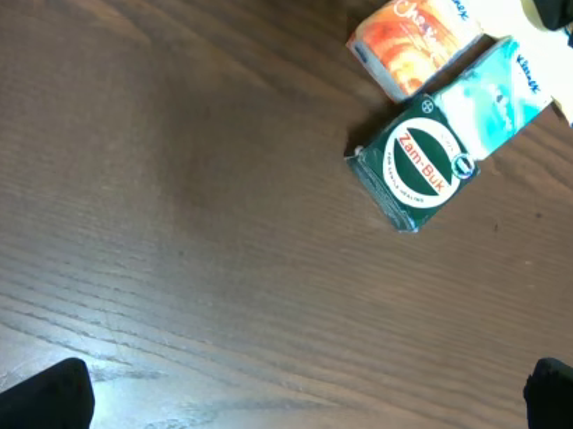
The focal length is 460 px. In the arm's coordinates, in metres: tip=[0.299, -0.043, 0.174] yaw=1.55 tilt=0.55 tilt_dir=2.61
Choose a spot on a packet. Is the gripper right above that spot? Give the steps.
Packet: pixel (408, 41)
Where the gripper would land: (213, 285)
Gap right in the image ~ 0.111 m
Gap up in the image ~ 0.149 m
Image right, in the arm's axes = (cos(yaw), sin(yaw)) = (cos(1.55), sin(1.55)) = (0.021, 1.000)
Image up, in the arm's axes = (-sin(yaw), cos(yaw)) = (-1.000, 0.021)
Move = gap right * image right + gap up * image up = 0.111 * (0.021, 1.000) + 0.149 * (-1.000, 0.021) = (-0.147, 0.114) m
New position = tip + move = (0.299, -0.043) + (-0.147, 0.114) = (0.152, 0.071) m
Length of the move = sqrt((-0.147)**2 + 0.114**2) = 0.186 m
Lined up (within 0.02 m)? 0.186 >= 0.02, so no
